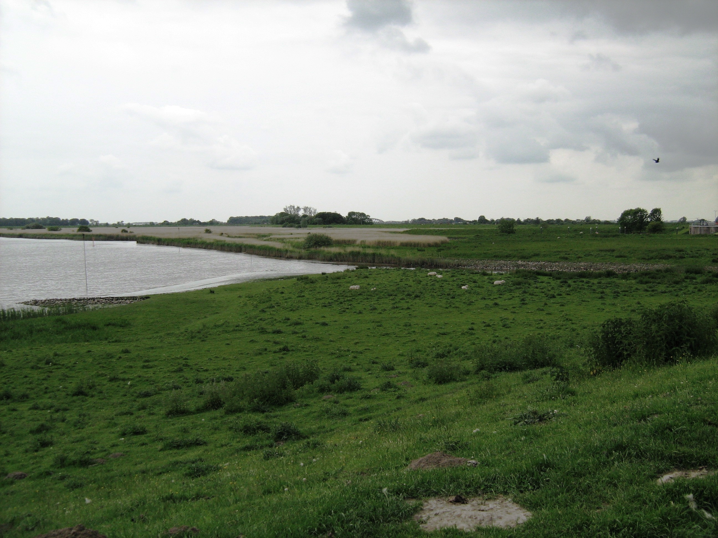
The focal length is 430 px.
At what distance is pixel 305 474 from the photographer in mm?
8109

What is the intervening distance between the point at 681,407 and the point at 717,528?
316 cm

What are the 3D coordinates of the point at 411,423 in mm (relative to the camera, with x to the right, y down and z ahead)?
(1308, 3842, 10711)

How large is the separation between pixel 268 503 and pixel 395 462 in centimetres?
236

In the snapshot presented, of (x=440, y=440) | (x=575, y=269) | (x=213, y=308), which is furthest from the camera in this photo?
(x=575, y=269)

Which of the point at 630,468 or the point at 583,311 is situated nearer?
the point at 630,468

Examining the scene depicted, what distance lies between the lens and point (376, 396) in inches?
591

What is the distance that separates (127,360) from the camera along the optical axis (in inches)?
809

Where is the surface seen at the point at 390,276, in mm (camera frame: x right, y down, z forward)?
(3434, 795, 46781)

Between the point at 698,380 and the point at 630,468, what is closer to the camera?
the point at 630,468

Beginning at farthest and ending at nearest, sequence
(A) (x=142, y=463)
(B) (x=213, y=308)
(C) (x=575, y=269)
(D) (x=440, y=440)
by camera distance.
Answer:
(C) (x=575, y=269), (B) (x=213, y=308), (A) (x=142, y=463), (D) (x=440, y=440)

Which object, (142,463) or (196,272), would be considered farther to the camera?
(196,272)

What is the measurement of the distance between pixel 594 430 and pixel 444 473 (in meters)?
2.82

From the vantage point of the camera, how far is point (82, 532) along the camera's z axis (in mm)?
5832

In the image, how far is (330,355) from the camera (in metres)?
21.7

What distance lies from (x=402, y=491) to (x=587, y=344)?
1143cm

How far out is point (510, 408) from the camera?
34.0ft

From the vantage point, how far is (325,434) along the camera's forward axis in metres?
11.7

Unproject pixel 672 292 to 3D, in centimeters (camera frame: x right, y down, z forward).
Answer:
(2555, 193, 3525)

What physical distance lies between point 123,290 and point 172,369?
3687 centimetres

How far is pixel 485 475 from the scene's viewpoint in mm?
6625

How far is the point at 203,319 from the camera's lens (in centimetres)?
3084

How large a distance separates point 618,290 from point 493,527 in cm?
3764
